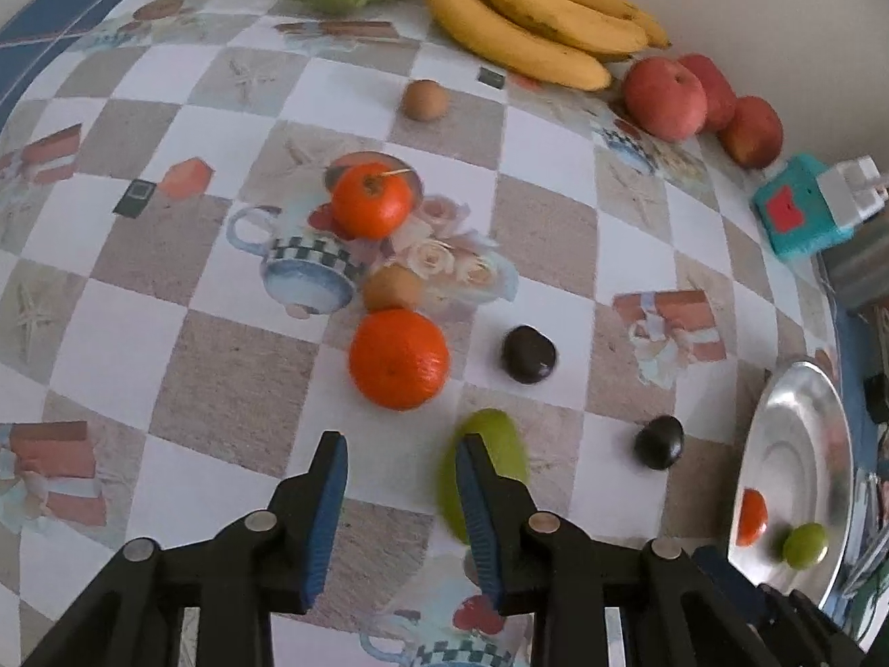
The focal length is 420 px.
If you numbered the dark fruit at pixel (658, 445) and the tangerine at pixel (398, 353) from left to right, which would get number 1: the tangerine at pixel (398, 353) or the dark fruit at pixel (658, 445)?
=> The tangerine.
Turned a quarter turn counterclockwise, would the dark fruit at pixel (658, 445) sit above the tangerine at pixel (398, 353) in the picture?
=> Yes.
